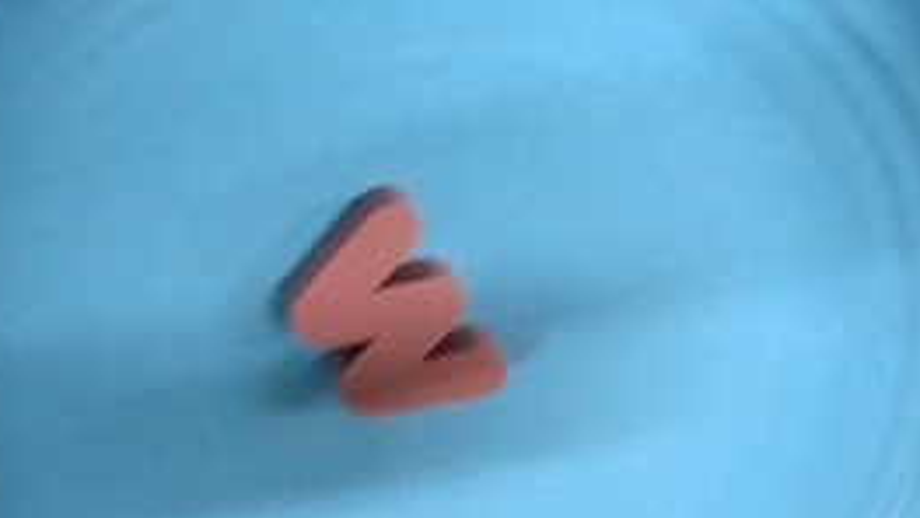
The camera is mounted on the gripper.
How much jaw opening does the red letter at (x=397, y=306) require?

2.1 centimetres

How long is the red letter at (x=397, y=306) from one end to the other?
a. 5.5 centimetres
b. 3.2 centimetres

b

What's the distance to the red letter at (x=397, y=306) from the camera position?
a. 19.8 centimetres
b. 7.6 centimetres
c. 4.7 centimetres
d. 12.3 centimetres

a

